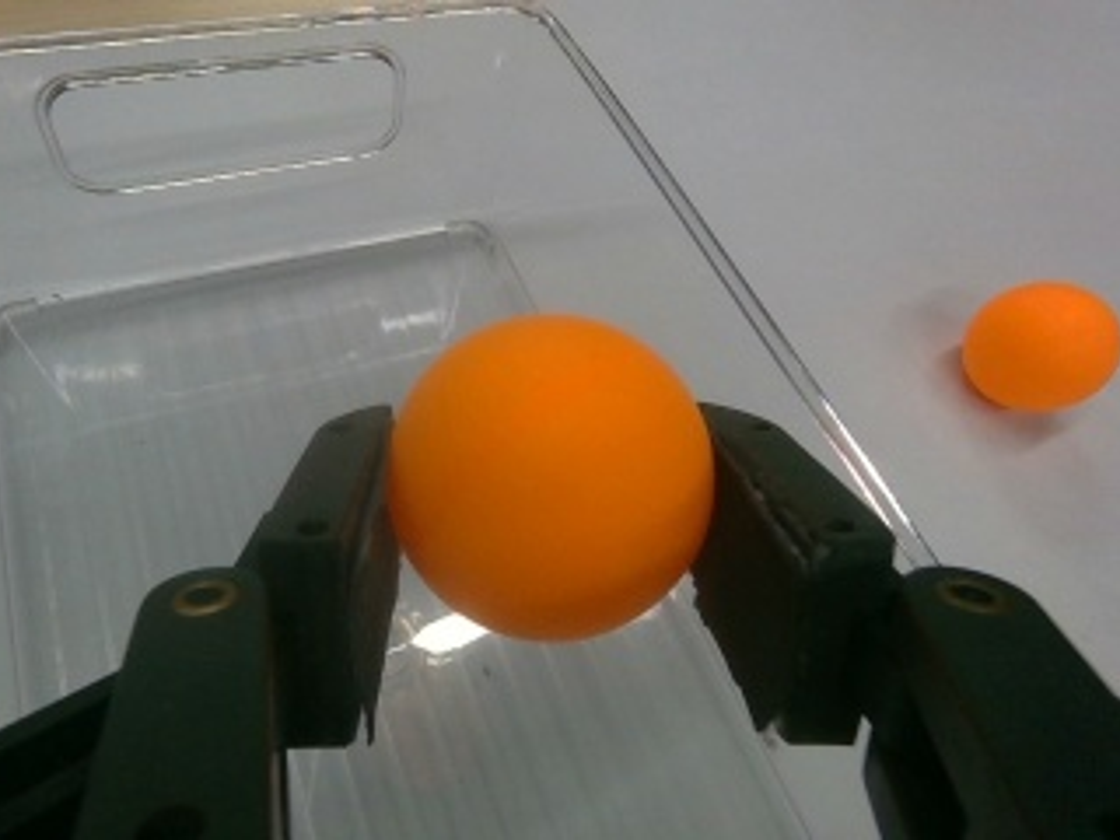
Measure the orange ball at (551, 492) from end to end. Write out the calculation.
True size ≈ 3.4 cm
Edge pixels: (551, 316), (551, 638)
Size in pixels = 638 - 316 = 322 px
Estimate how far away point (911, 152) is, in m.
0.312
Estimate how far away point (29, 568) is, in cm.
17.9
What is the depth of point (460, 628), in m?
0.185
